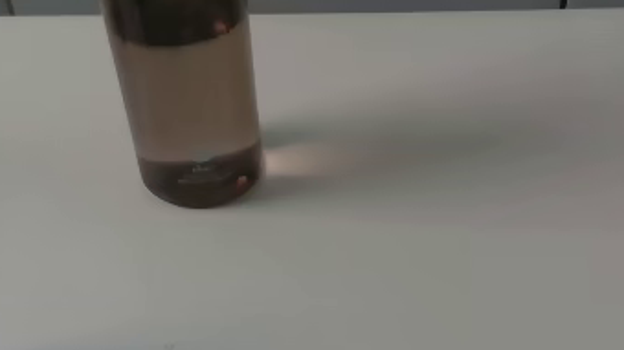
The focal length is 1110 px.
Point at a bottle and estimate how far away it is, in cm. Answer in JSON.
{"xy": [180, 72], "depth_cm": 46.0}
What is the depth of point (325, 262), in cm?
49.7
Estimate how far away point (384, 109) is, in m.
0.569
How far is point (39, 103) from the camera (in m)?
0.574
